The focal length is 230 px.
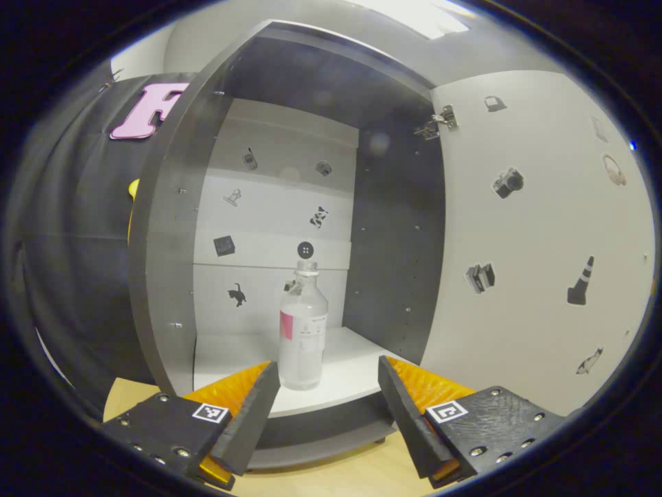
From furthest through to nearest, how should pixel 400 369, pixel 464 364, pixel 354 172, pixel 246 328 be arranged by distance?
pixel 354 172 > pixel 246 328 > pixel 464 364 > pixel 400 369

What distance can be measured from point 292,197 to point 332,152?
178mm

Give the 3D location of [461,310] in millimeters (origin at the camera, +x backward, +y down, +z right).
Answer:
(-268, 101, 190)

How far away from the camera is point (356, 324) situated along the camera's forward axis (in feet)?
1.642

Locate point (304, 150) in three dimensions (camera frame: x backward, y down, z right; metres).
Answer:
(-0.480, -0.267, -0.063)

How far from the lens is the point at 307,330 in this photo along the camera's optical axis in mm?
243

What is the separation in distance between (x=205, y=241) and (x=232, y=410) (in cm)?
38.8

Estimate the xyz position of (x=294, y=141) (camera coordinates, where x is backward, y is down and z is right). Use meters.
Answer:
(-0.467, -0.291, -0.086)

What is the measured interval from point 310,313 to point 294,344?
0.055m

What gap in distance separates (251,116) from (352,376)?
643mm

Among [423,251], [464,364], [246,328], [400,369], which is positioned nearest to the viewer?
[400,369]

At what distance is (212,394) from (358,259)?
0.458m

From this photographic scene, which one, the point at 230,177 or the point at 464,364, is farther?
the point at 230,177

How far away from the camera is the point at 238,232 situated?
16.56 inches

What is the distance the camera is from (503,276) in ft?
0.720

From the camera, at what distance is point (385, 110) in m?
0.399

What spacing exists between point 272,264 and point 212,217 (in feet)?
0.562

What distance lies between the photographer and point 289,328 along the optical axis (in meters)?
0.245

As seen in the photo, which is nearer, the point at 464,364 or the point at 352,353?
the point at 464,364

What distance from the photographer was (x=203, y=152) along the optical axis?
0.281m

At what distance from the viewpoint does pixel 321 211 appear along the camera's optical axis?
509mm

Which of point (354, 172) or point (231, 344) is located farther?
point (354, 172)

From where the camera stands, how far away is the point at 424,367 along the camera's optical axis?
0.995ft
